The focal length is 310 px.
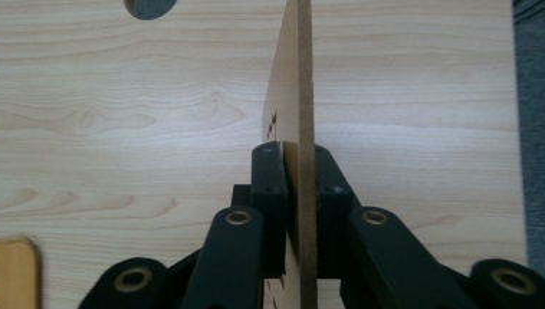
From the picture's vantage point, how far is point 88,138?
233 millimetres

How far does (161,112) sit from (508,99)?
0.742 feet

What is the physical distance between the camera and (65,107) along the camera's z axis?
0.788 ft

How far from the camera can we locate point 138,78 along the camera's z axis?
0.233m

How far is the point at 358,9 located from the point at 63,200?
0.836 ft

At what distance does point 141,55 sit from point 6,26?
13.7 centimetres

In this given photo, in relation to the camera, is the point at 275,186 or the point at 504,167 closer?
the point at 275,186

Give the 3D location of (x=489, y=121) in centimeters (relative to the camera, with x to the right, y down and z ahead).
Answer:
(13.1, -2.0, 19.1)

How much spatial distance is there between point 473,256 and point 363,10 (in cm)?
16.8

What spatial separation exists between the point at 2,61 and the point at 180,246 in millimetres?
225

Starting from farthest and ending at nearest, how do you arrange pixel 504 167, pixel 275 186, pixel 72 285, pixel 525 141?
pixel 525 141, pixel 72 285, pixel 504 167, pixel 275 186

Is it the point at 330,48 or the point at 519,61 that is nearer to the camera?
the point at 330,48

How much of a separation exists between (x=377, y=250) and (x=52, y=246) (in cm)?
25.1

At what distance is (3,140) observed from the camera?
0.806 ft

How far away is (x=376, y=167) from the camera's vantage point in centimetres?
19.8

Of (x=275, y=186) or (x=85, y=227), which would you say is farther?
(x=85, y=227)

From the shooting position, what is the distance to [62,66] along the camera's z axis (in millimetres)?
245

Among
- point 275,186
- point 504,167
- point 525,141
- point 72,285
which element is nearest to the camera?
point 275,186

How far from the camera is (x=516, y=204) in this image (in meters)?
0.184

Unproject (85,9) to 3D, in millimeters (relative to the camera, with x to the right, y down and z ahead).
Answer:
(-154, -120, 249)

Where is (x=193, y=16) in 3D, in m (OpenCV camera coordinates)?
(-0.060, -0.104, 0.232)

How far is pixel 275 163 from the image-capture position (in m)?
0.100

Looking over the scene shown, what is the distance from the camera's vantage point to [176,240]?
0.212 meters
